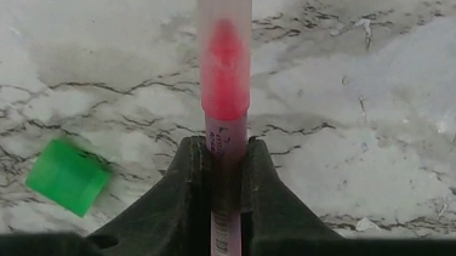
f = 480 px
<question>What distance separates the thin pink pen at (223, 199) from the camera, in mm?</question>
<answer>133 mm</answer>
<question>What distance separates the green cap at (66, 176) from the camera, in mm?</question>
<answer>210 mm</answer>
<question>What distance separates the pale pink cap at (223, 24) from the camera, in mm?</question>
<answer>104 mm</answer>
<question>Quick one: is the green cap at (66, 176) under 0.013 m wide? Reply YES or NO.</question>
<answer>NO</answer>
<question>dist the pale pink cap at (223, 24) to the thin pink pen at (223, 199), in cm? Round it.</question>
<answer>5 cm</answer>
